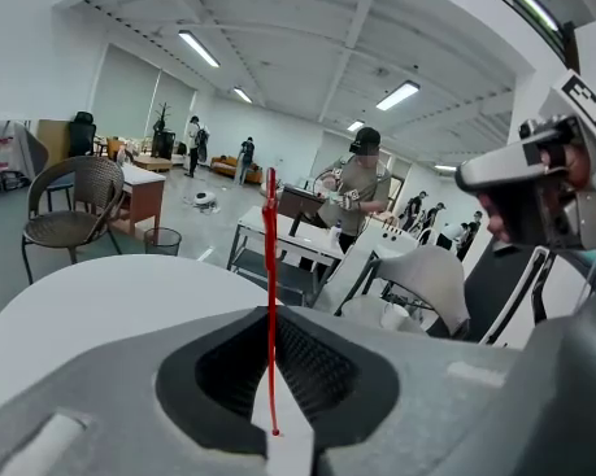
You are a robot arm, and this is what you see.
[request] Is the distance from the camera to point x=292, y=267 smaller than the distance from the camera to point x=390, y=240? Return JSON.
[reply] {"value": true}
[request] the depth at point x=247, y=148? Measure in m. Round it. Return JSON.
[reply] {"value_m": 4.5}
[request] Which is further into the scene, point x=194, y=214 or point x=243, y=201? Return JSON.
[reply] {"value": "point x=243, y=201"}
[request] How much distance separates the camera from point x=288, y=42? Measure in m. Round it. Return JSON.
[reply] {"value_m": 2.0}
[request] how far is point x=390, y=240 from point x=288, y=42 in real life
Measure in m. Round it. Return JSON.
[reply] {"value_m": 3.9}
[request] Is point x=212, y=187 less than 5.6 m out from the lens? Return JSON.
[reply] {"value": true}
